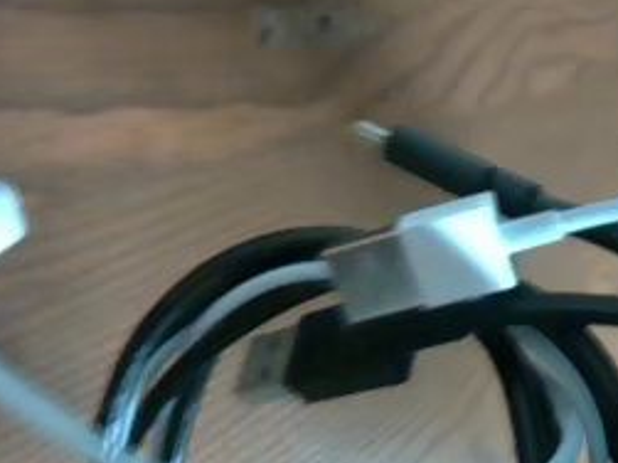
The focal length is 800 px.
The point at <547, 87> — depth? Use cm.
54.9 cm
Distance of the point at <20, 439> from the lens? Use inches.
8.5 in
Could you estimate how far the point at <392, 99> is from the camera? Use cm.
37.1 cm
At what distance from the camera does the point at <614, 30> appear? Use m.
0.694 m
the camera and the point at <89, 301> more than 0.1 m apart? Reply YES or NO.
YES
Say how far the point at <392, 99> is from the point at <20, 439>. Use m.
0.222 m
